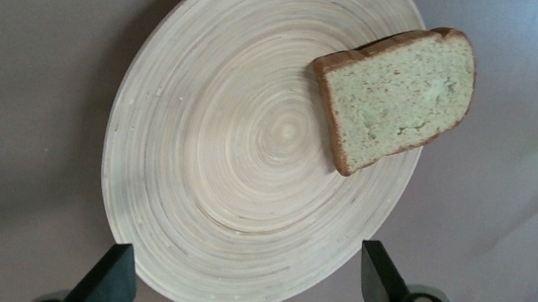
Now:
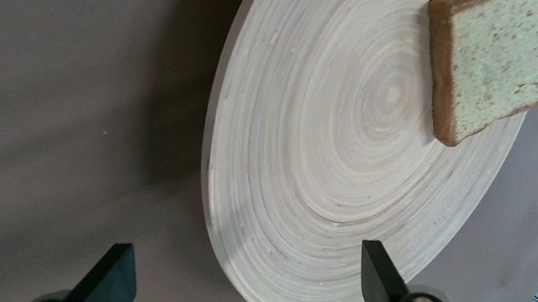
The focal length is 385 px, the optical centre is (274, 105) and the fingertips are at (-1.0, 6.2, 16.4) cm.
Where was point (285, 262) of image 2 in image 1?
[184, 256]
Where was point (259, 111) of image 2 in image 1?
[152, 140]
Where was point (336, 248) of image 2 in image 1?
[238, 252]
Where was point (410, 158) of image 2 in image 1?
[313, 184]
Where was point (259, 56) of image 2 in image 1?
[146, 103]
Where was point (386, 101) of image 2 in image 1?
[281, 136]
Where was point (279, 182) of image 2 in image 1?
[178, 193]
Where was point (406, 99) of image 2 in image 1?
[302, 135]
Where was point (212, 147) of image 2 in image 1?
[105, 163]
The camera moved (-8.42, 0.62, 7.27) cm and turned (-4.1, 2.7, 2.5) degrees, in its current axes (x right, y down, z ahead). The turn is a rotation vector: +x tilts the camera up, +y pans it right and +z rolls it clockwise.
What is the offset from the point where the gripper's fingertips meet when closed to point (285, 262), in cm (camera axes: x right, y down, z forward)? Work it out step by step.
Same point in image 1: (184, 256)
Lens distortion: small
Without the rotation = (184, 256) rotated by (4.1, -2.7, -2.5) degrees = (173, 231)
Parallax in x = 173 - 285 = -112 px
Pixels from centre = 173 - 274 = -101 px
Depth = (focal length × move right - pixels from centre × move ahead) / parallax = (385 × (-8.42) - (-101) × 7.27) / (-112) = (-3241.7 - (-734.27)) / (-112) = -2507.43 / (-112) = 22.4 cm
Right of the camera = (x - centre x) × depth / focal length = (285 - 274) × 22.4 / 385 = 0.6 cm
Down from the camera = (y - centre y) × depth / focal length = (262 - 105) × 22.4 / 385 = 9.1 cm
Offset = (right, down, depth) - fingertips = (0.6, 9.1, 22.4) - (-1.0, 6.2, 16.4) = (1.6, 2.9, 6.0) cm
Between the fingers? no
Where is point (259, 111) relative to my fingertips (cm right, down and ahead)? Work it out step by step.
Same point in image 1: (152, 140)
Lens distortion: small
Without the rotation = (152, 140) rotated by (4.1, -2.7, -2.5) degrees = (133, 118)
Parallax in x = 133 - 259 = -126 px
Pixels from centre = 133 - 274 = -141 px
Depth = (focal length × move right - pixels from centre × move ahead) / parallax = (385 × (-8.42) - (-141) × 7.27) / (-126) = (-3241.7 - (-1025.07)) / (-126) = -2216.63 / (-126) = 17.6 cm
Right of the camera = (x - centre x) × depth / focal length = (259 - 274) × 17.6 / 385 = -0.7 cm
Down from the camera = (y - centre y) × depth / focal length = (111 - 105) × 17.6 / 385 = 0.3 cm
Offset = (right, down, depth) - fingertips = (-0.7, 0.3, 17.6) - (-1.0, 6.2, 16.4) = (0.3, -5.9, 1.2) cm
Between the fingers? no
